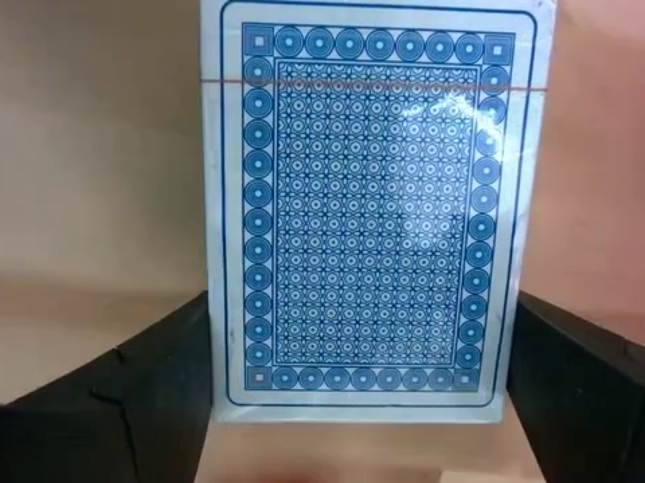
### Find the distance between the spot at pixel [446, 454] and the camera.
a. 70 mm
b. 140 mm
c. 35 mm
b

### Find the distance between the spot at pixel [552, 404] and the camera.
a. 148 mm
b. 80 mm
b

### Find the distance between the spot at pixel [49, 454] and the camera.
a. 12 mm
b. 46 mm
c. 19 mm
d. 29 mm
b

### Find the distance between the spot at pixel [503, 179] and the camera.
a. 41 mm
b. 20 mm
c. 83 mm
c

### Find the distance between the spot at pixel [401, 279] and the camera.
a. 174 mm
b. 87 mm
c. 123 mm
b

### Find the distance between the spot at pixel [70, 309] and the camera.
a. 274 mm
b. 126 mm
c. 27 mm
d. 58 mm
b

